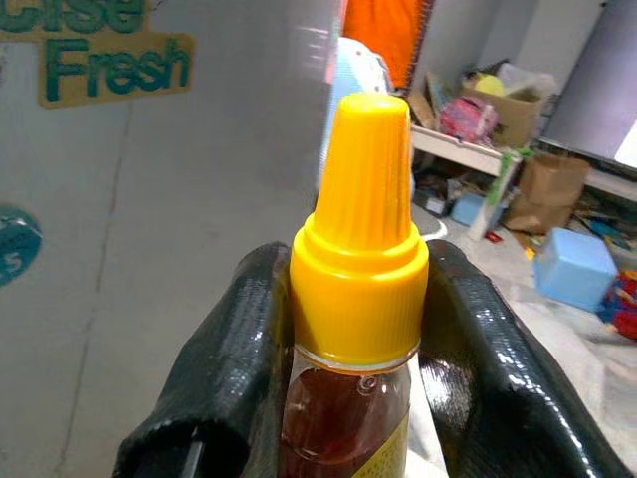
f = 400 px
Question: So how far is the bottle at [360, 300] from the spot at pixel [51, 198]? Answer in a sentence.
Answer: They're about 27.5 cm apart.

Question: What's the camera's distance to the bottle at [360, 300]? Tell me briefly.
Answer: About 7.3 cm from the camera.

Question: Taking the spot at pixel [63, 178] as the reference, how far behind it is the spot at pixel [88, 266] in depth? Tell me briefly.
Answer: 4.7 cm more distance.

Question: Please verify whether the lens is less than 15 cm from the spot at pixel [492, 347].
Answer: Yes

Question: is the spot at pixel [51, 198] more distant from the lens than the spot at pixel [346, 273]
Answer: Yes

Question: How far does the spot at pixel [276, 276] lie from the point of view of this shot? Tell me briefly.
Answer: About 7.8 cm.

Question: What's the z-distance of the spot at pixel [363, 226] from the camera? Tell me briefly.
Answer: 7.1 cm.

